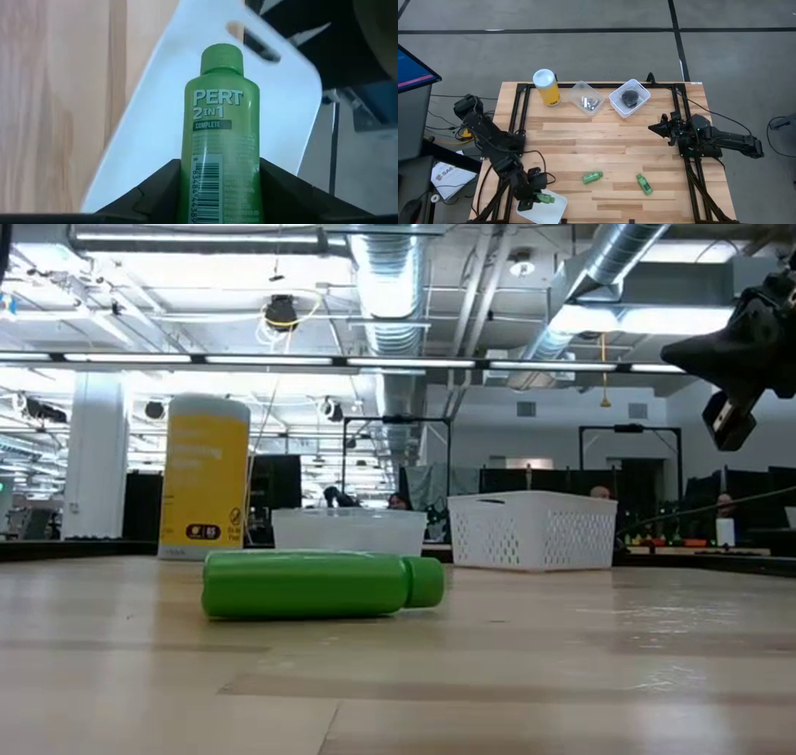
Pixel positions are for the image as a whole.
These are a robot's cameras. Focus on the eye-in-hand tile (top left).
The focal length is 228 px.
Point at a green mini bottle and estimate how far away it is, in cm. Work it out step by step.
Position in the image: (219, 140)
Endpoints: (182, 147), (259, 147)
Span in pixels = 259 − 182 = 77 px
Physical span ≈ 3.1 cm
Depth = focal length × physical span ÷ span in pixels = 228 × 3.1 ÷ 77 = 9.2 cm
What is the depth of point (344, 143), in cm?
178.1
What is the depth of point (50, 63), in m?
0.18
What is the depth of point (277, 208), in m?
0.08
